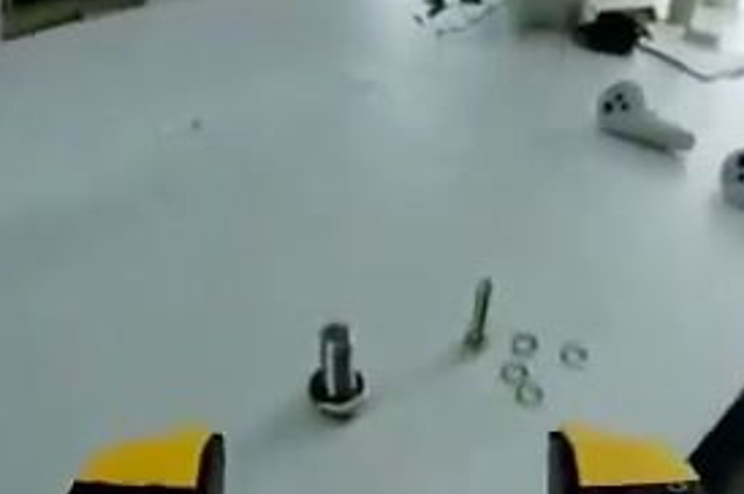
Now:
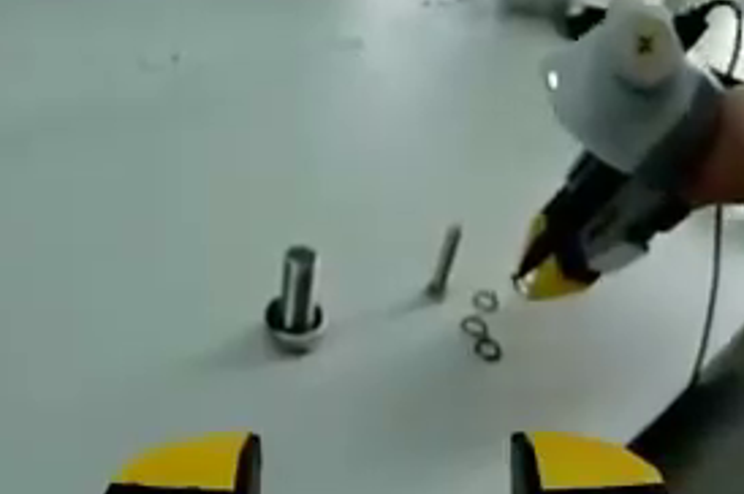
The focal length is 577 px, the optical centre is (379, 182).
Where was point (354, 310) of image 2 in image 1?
[394, 371]
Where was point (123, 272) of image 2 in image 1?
[166, 356]
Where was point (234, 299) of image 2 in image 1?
[275, 374]
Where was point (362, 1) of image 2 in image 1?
[373, 40]
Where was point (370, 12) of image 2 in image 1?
[383, 50]
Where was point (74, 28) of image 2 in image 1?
[91, 104]
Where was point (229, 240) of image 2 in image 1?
[265, 312]
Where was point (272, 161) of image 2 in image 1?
[300, 225]
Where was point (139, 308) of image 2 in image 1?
[185, 391]
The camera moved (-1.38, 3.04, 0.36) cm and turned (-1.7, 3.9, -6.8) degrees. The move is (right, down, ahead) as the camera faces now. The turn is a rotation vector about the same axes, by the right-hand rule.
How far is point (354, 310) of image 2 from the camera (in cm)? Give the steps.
Same point in image 1: (394, 371)
Lens distortion: too large to triangulate
Estimated depth ≈ 37.5 cm
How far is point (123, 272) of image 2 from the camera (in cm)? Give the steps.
Same point in image 1: (166, 356)
Lens distortion: too large to triangulate
Estimated depth ≈ 36.5 cm
